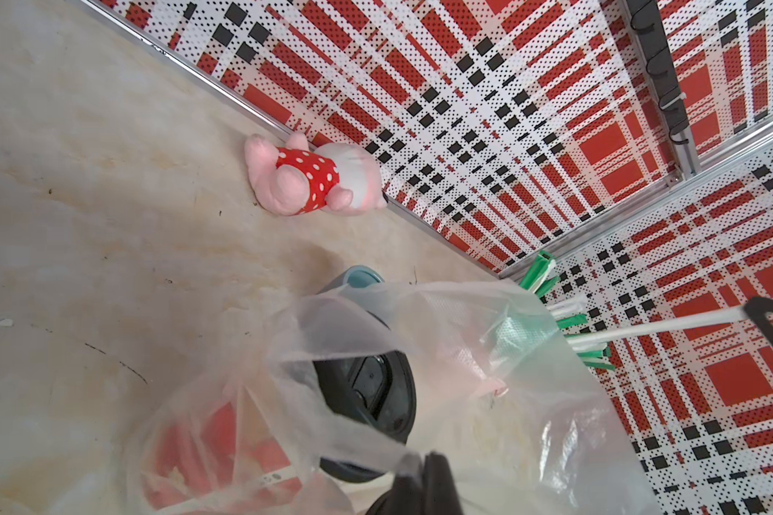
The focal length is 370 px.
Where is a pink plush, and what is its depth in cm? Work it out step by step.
Location: (332, 178)
Edges: (248, 174), (380, 173)
Size in the image = sqrt((380 - 248)^2 + (174 - 173)^2) = 132 px
Actual size: about 16.3 cm
Depth = focal length * actual size / size in the image = 370 * 16.3 / 132 = 45.7 cm
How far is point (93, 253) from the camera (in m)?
0.282
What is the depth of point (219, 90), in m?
0.492
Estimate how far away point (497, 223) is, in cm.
84.0
